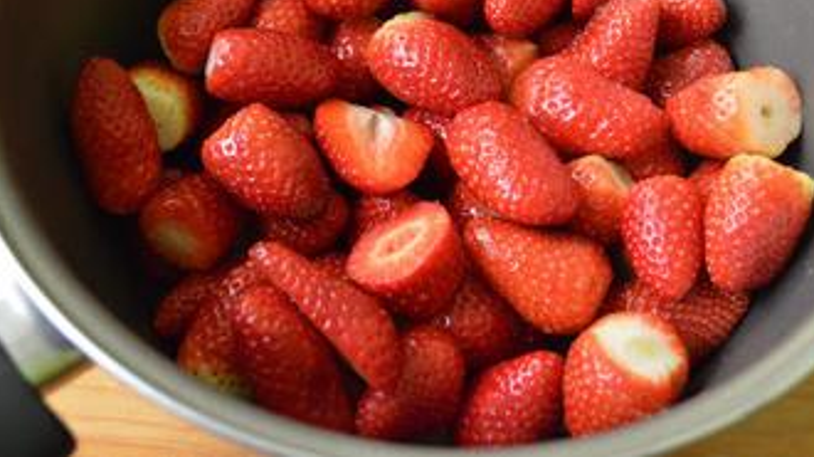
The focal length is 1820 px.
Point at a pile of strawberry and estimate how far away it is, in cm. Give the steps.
Pixel: (442, 154)
Opposite edges: (80, 80), (797, 235)
Apparent size = √((797 − 80)² + (235 − 80)²) = 734 px
Real size ≈ 19.1 cm
Depth = focal length × real size ÷ apparent size = 1820 × 19.1 ÷ 734 = 47.4 cm
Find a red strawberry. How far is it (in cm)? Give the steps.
Pixel: (588, 109)
Opposite edges: (516, 82), (662, 139)
Apparent size = √((662 − 516)² + (139 − 82)²) = 157 px
Real size ≈ 4.1 cm
Depth = focal length × real size ÷ apparent size = 1820 × 4.1 ÷ 157 = 47.5 cm
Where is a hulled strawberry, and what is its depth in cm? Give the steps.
Pixel: (114, 137)
Opposite edges: (97, 58), (129, 211)
Apparent size = √((129 − 97)² + (211 − 58)²) = 156 px
Real size ≈ 4.0 cm
Depth = focal length × real size ÷ apparent size = 1820 × 4.0 ÷ 156 = 46.7 cm
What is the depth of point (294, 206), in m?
0.47
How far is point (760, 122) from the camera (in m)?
0.48
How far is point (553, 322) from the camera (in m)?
0.45
